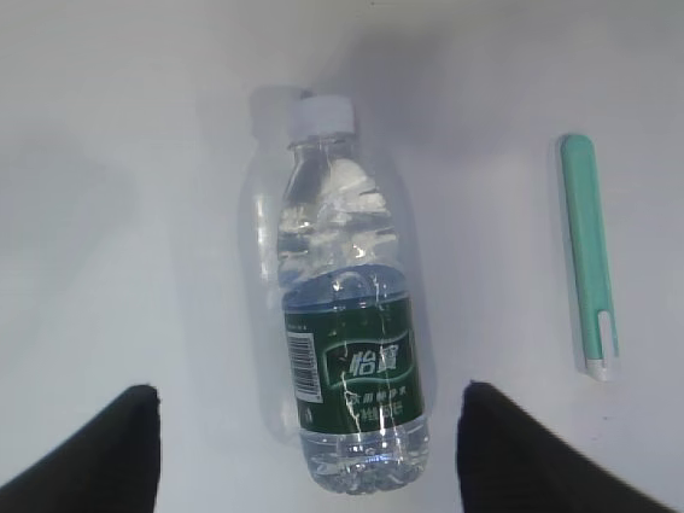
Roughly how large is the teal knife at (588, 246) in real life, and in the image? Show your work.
Physical span ≈ 13.1 cm
Opposite edges: (576, 134), (604, 381)
Span in pixels = √((604 - 576)² + (381 - 134)²) = 249 px
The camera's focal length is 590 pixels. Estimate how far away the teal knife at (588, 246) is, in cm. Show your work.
Depth = focal length × physical span / span in pixels = 590 × 13.1 / 249 = 31.0 cm
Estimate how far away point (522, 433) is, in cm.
9.6
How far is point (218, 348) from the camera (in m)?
0.308
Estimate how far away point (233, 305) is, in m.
0.307
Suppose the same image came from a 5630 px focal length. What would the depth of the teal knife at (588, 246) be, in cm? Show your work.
Depth = focal length × physical span / span in pixels = 5630 × 13.1 / 249 = 296.2 cm
